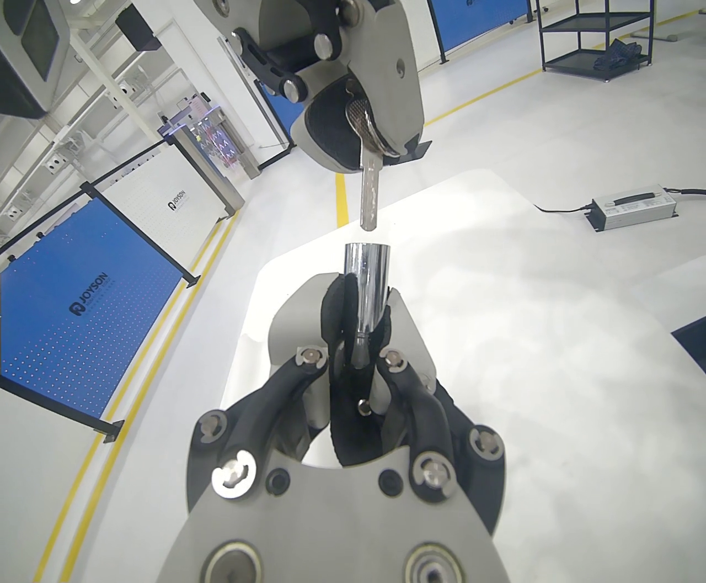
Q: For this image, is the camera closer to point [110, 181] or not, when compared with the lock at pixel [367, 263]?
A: Nope.
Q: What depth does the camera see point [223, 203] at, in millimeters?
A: 3703 millimeters or so.
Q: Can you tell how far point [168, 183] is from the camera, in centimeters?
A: 281.1 centimeters, roughly.
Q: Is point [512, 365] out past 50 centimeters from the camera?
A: Nope.
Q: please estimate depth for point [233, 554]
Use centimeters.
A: Approximately 4.8 centimeters.
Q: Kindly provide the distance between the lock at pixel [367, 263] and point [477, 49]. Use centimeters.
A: The distance is about 524.8 centimeters.
